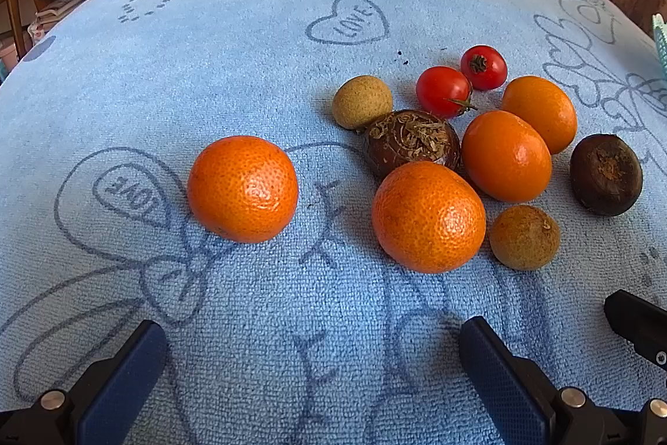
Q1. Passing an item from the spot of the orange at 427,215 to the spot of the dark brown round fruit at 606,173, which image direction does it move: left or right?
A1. Right

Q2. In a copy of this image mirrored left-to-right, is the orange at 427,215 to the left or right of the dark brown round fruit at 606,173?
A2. Right

